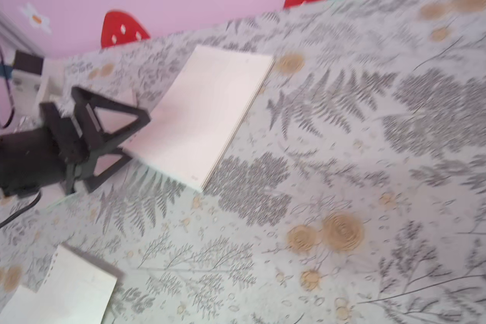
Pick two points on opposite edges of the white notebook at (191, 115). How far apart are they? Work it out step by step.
True size ~ 22.0 cm
Edge pixels: (160, 171), (228, 50)
Size in the image = sqrt((228 - 160)**2 + (171 - 50)**2) = 139 px
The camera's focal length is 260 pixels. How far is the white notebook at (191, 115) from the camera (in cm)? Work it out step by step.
Distance = focal length * true size / size in the image = 260 * 22.0 / 139 = 41.2 cm
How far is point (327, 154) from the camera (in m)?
0.30
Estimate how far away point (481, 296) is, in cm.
20.7
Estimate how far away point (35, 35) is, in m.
0.62
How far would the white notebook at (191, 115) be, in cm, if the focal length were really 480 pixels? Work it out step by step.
Distance = focal length * true size / size in the image = 480 * 22.0 / 139 = 76.0 cm
